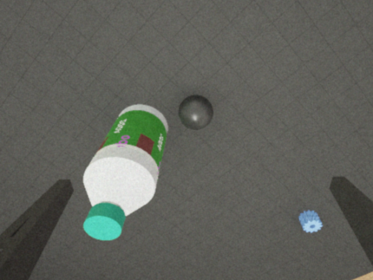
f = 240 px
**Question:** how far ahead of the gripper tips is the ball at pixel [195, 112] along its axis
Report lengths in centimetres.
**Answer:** 17.3

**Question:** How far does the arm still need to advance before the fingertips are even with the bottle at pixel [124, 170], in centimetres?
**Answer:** 9.9

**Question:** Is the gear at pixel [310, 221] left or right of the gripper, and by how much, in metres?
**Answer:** 0.181 right

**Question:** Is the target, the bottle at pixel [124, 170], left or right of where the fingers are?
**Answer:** left

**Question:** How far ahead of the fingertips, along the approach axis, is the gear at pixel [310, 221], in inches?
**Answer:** 7.6

